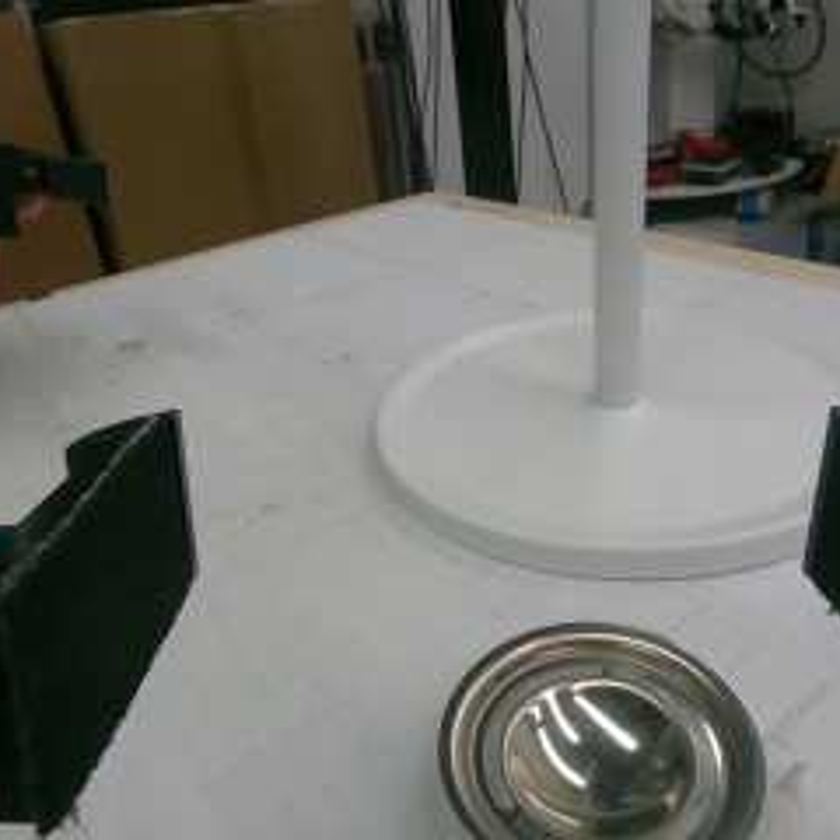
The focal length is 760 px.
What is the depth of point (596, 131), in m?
0.270
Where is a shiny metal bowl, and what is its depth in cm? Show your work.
Location: (596, 729)
Edges: (442, 731), (754, 731)
Apparent size = 754 - 442 = 312 px
Real size ≈ 7.1 cm
Depth = focal length × real size / apparent size = 760 × 7.1 / 312 = 17.3 cm
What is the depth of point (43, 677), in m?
0.066
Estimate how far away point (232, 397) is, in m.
0.402
